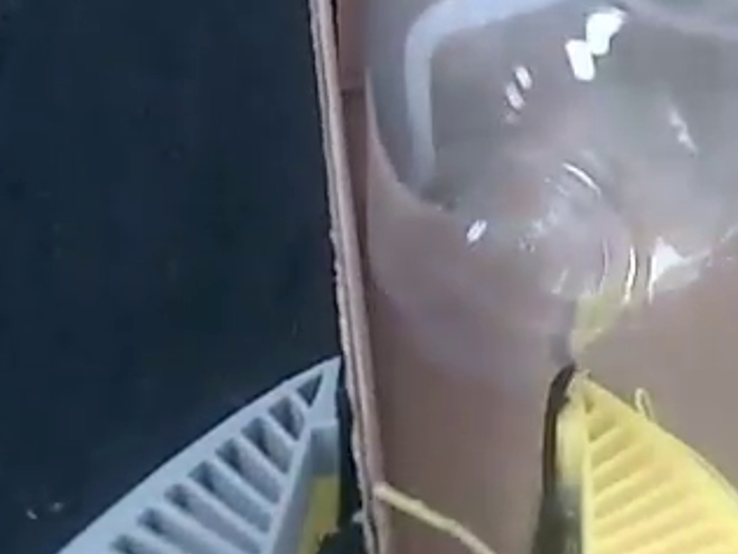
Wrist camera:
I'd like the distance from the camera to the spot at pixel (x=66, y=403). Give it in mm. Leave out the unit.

160

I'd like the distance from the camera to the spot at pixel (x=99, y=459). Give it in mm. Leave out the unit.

157

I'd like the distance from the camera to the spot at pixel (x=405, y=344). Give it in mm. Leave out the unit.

155

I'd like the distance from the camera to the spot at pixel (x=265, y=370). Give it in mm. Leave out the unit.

160

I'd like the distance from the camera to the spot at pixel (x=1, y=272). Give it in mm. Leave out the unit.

164

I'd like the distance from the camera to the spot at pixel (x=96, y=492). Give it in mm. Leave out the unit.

156

